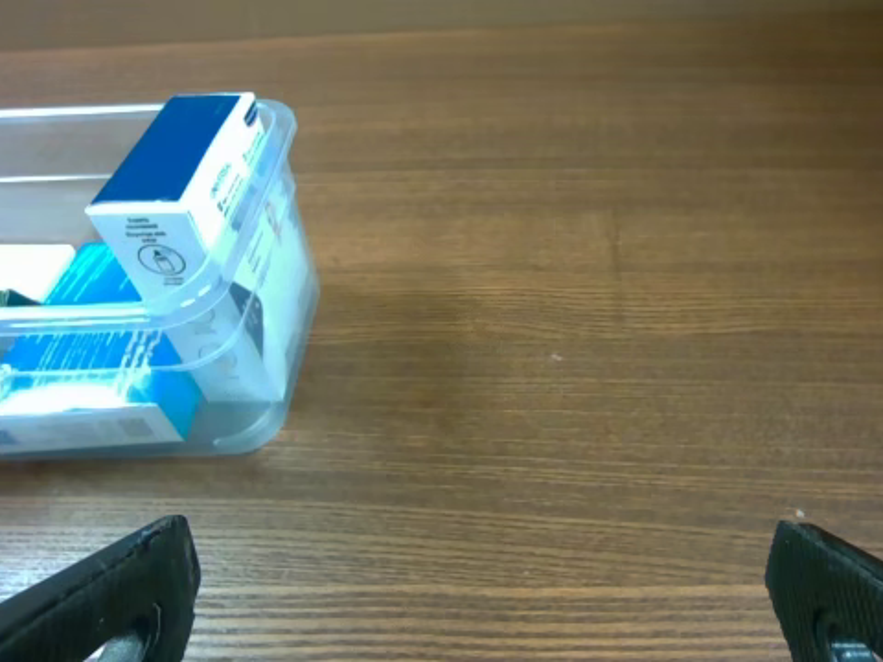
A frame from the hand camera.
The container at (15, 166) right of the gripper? No.
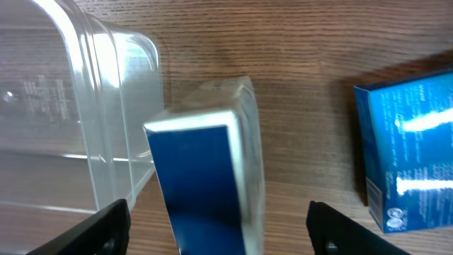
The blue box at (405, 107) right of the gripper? Yes.
